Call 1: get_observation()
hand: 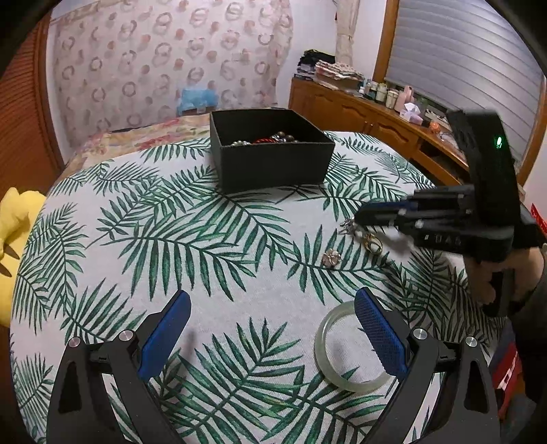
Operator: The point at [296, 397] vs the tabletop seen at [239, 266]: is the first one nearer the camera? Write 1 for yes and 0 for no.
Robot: 1
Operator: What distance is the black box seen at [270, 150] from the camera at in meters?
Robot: Around 0.197 metres.
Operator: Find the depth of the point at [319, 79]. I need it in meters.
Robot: The point at [319, 79] sits about 1.502 metres away.
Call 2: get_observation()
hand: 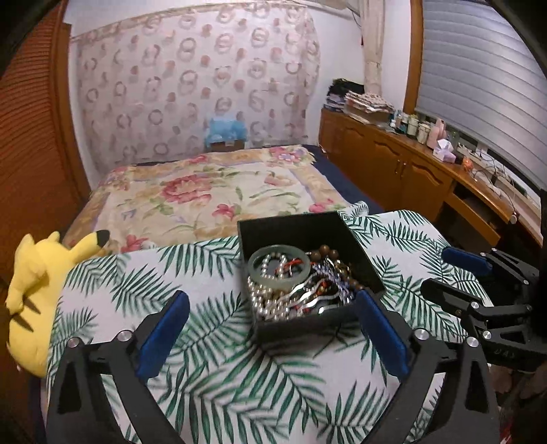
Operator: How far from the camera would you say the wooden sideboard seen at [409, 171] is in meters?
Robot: Around 1.116 metres.
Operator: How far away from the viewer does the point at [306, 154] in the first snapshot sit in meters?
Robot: Maybe 0.214 metres.
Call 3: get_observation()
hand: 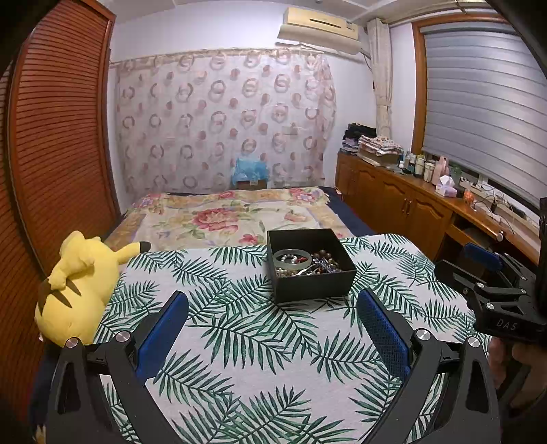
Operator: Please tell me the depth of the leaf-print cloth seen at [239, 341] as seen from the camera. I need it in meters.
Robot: Approximately 0.255 metres.
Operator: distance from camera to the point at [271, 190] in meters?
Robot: Looks like 1.519 metres.
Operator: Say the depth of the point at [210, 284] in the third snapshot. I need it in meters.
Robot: About 0.346 metres.
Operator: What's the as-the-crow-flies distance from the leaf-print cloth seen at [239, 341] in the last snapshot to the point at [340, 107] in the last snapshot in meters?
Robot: About 2.403 metres, straight-line.
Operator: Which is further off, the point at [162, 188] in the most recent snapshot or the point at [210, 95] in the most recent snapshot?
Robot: The point at [162, 188] in the most recent snapshot lies farther out.
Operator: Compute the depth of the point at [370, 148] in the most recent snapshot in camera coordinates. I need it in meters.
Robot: Around 1.629 metres.
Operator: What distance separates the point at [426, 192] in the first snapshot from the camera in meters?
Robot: That's 0.176 metres.
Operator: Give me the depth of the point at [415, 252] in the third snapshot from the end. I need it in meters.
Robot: Around 0.198 metres.
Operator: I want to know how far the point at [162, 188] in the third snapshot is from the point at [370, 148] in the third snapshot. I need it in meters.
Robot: Approximately 2.083 metres.
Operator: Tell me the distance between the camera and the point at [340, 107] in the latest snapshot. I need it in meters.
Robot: Roughly 1.934 metres from the viewpoint.
